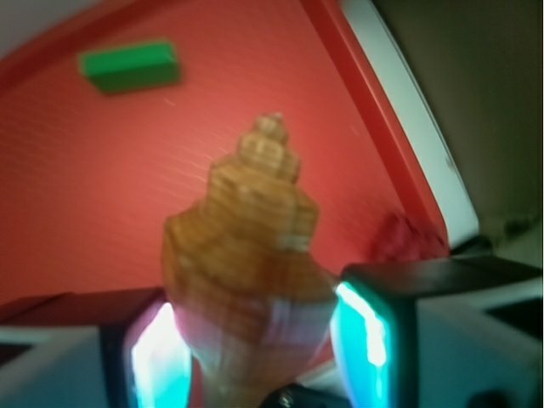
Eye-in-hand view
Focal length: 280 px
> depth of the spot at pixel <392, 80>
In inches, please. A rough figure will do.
8
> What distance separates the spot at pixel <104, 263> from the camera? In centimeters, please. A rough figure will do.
20
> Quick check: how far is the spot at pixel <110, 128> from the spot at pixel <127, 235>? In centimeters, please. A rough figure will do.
8
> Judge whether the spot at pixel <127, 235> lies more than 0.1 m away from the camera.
yes
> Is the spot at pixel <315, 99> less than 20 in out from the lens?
yes
